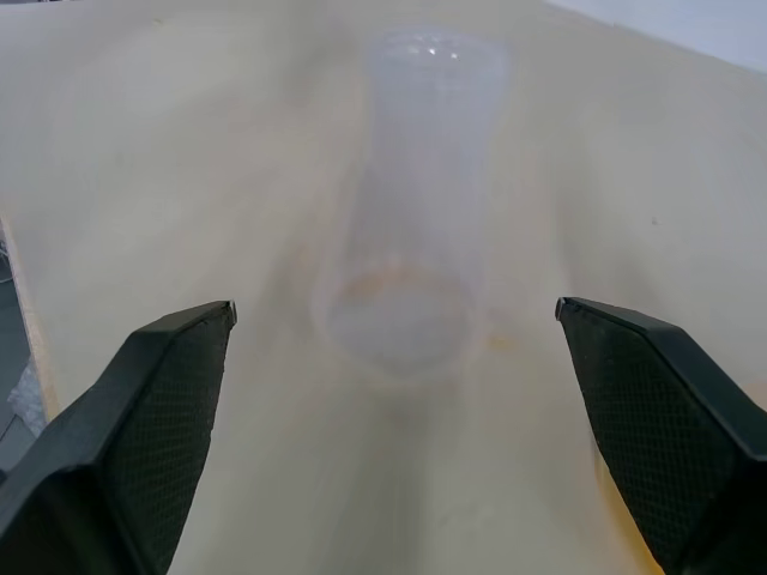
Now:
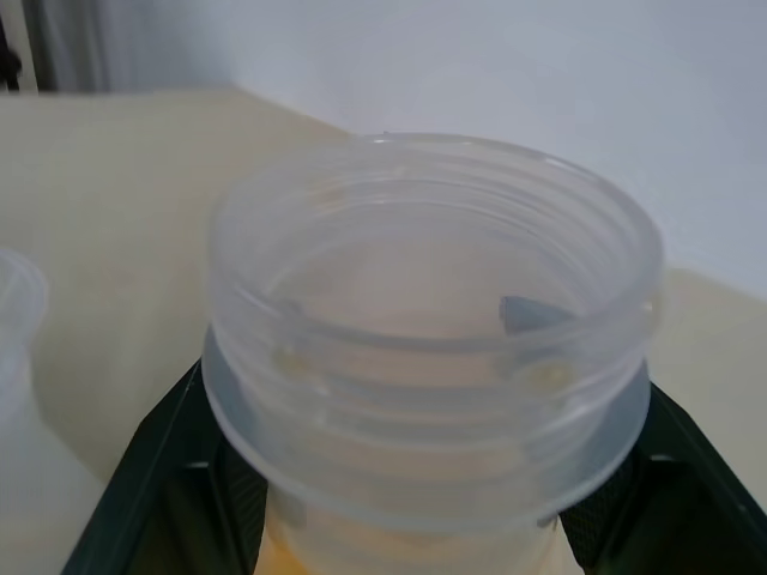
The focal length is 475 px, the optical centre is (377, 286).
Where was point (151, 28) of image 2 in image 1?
out of view
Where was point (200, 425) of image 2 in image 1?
on the gripper
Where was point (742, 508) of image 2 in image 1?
on the gripper
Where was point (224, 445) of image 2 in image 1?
on the gripper
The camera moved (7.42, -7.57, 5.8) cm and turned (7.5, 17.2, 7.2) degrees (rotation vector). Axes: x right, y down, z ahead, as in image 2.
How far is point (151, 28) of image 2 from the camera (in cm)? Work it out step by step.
In image 1: out of view, so can't triangulate
Depth by eye ≈ 87.1 cm
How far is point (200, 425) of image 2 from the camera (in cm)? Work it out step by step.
In image 1: it moves with the camera, so can't triangulate
Depth by eye ≈ 6.6 cm
